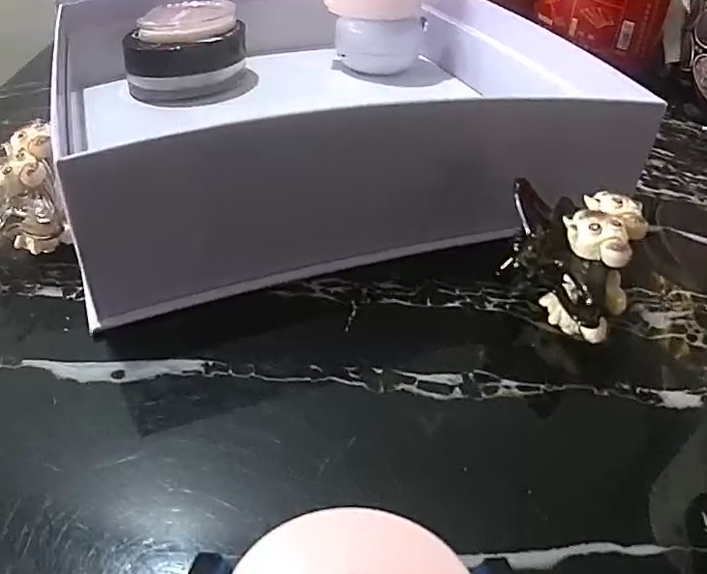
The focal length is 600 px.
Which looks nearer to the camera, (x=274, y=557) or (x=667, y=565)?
(x=274, y=557)

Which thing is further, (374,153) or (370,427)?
(374,153)

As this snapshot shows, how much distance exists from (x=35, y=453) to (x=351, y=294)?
0.107 meters

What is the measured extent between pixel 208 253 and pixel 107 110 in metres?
0.166

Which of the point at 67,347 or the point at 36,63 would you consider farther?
the point at 36,63

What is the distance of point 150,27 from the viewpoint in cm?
27.5

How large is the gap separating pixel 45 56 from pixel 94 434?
1.182 feet

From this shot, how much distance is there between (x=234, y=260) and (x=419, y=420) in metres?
0.073

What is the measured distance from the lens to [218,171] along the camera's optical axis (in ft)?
0.514

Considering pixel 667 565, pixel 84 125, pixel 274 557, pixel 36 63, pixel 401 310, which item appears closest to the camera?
pixel 274 557

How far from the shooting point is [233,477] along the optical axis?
0.450ft

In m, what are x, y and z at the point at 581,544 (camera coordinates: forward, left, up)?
(0.129, -0.057, -0.061)

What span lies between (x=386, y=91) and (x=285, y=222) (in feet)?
0.550

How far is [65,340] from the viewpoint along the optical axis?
16.8 centimetres

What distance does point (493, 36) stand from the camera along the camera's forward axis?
303 millimetres

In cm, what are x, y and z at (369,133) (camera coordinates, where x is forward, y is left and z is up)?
(16.9, -0.5, 4.5)

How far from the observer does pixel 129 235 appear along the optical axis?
15.6 cm

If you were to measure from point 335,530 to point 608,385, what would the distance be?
10.7cm

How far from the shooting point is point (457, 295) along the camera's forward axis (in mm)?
195

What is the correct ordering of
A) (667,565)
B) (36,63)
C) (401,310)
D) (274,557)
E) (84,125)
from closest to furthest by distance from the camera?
(274,557) < (667,565) < (401,310) < (84,125) < (36,63)

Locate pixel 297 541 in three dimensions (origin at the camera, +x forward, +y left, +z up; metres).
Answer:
(0.102, 0.010, -0.047)

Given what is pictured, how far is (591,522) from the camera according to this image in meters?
0.134

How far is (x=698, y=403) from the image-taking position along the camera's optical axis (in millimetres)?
168
